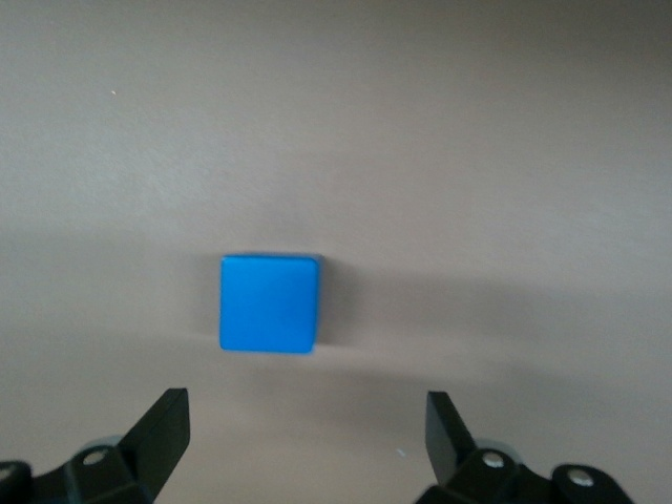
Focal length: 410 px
Could you estimate how far the blue block located at (269,303) is from the camera, in inches? Digits only.
8.1
What depth does the camera see the spot at pixel (4,320) at, in inches? Digits only.
10.2
How much distance lies between the blue block located at (269,303) and the spot at pixel (353,365), point to point, in inches? Digits only.
3.3
How far is the spot at pixel (41,321) from where the picture was taken, in inches? Digits only.
10.2
I'm wondering how far the spot at pixel (170,22) is from the spot at pixel (375,26). I need it in inches. Digits only.
4.9
distance camera the spot at pixel (170,22)
I need it in inches. Digits only.
9.7
